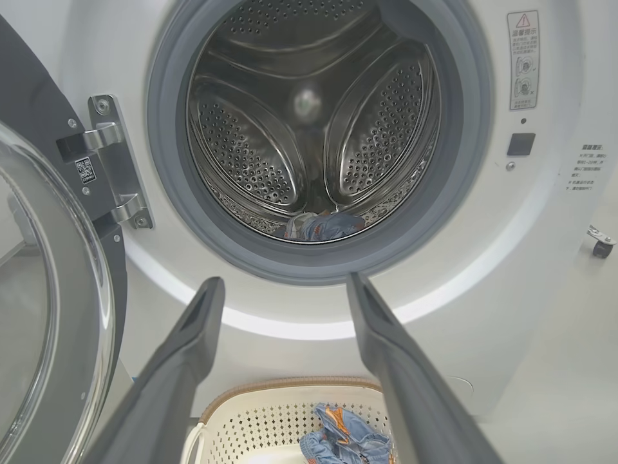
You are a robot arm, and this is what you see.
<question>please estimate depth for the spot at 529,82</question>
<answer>31.5 centimetres</answer>
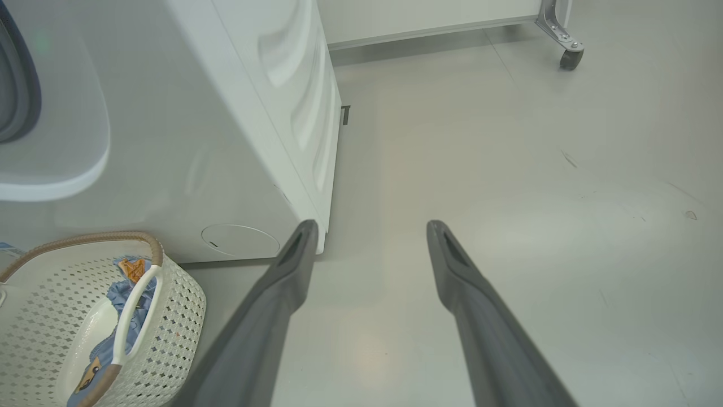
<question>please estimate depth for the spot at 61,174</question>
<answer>32.0 centimetres</answer>
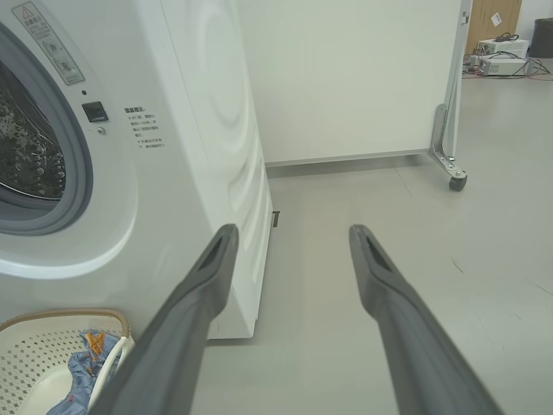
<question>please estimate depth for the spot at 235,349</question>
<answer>54.5 centimetres</answer>
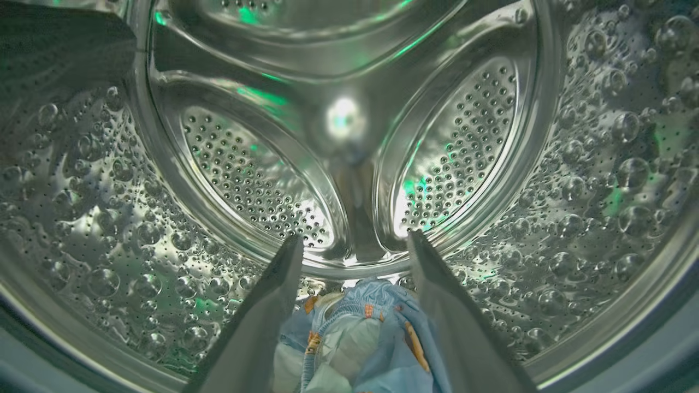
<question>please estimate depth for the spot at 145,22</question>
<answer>29.6 centimetres</answer>
